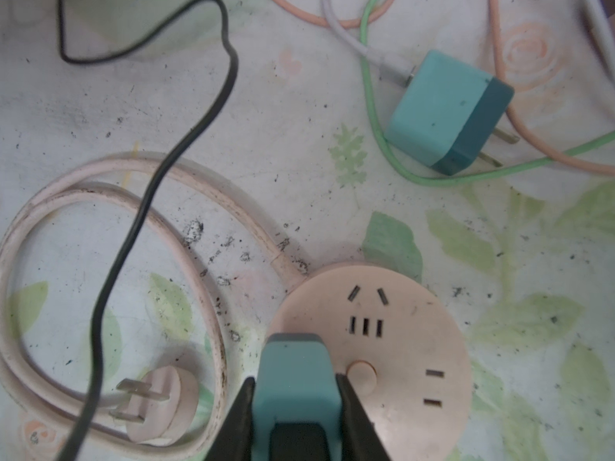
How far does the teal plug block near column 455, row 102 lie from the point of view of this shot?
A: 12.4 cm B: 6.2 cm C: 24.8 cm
A
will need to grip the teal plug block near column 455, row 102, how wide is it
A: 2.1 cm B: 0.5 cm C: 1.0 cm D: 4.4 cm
D
